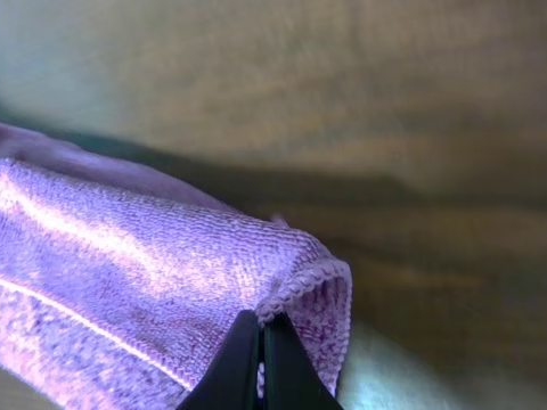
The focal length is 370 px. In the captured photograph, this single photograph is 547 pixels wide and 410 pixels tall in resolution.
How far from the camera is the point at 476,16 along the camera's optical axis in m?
0.12

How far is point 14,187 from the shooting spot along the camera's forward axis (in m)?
0.17

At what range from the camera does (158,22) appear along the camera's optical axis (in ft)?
0.58

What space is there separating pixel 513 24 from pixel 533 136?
0.117ft

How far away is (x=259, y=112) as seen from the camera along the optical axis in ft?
0.48

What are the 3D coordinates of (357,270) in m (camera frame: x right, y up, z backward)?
(0.027, -0.022, -0.123)

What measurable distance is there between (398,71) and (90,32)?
0.553ft

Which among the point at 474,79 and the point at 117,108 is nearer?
the point at 474,79

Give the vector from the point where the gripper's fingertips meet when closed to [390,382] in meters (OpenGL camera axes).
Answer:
(0.040, -0.020, -0.020)

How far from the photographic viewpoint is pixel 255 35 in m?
0.15

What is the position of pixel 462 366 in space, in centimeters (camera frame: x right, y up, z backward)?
(5.4, -4.6, -10.8)

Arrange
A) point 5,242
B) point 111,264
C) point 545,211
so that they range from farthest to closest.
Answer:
point 5,242 → point 111,264 → point 545,211

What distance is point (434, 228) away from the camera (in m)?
0.12

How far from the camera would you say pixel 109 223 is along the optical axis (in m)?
0.14

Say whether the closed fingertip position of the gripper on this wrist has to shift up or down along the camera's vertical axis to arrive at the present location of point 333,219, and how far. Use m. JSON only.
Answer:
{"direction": "up", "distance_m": 0.030}

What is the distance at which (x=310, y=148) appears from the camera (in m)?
0.14

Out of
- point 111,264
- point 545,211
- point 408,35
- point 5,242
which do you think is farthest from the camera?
point 5,242

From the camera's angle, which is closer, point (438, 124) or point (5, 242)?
point (438, 124)

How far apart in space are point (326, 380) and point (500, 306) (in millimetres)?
56

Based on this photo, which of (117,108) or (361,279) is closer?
(361,279)

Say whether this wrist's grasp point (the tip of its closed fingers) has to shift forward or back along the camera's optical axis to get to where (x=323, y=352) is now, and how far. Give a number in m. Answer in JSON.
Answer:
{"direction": "forward", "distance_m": 0.025}

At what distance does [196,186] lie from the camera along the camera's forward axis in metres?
0.15

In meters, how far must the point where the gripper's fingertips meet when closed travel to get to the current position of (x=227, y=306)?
0.03

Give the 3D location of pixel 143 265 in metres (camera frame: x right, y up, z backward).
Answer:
(-0.050, -0.023, -0.140)

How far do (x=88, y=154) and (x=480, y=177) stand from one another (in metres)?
0.17

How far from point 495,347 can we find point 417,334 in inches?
0.79
